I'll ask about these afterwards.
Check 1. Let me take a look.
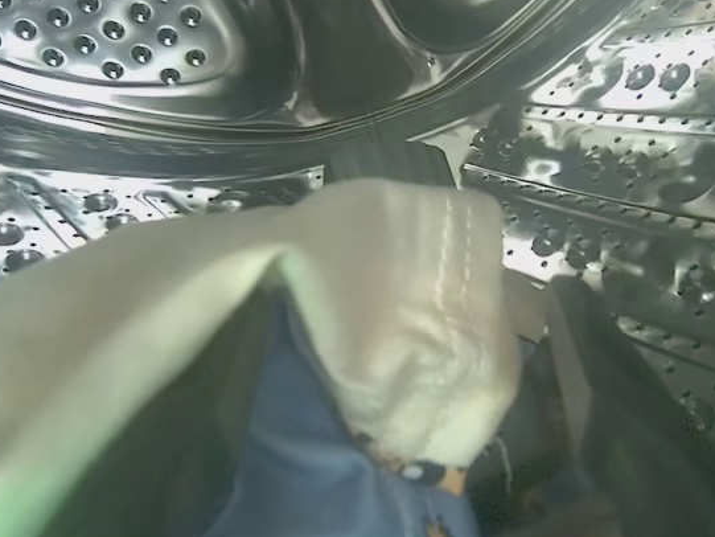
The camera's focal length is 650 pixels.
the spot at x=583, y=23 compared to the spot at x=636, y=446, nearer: The spot at x=636, y=446
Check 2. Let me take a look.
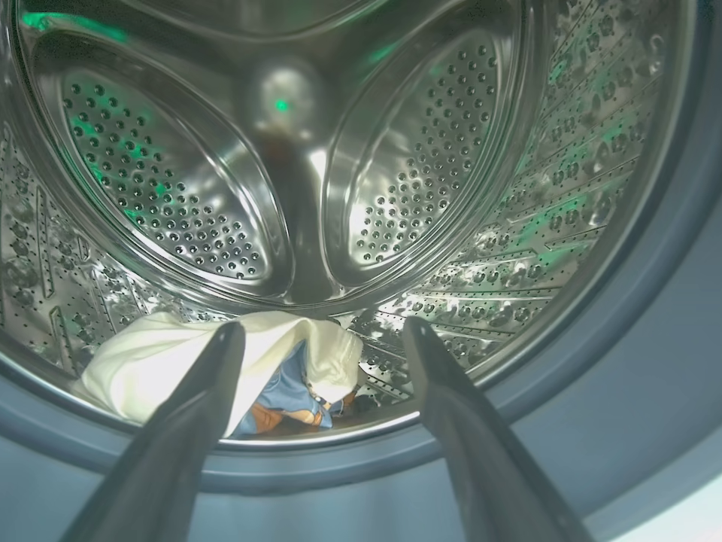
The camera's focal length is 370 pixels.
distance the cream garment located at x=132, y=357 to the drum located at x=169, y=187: 285mm
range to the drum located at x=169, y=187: 403mm
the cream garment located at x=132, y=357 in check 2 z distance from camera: 174mm
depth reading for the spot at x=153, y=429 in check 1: 80mm
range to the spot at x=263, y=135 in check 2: 379mm
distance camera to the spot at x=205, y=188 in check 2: 406mm
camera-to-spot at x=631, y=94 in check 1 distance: 281mm
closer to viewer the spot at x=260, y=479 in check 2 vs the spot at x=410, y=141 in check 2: The spot at x=260, y=479 in check 2
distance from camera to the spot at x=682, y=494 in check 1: 65mm
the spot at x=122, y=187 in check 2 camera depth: 393mm
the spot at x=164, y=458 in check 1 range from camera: 76mm
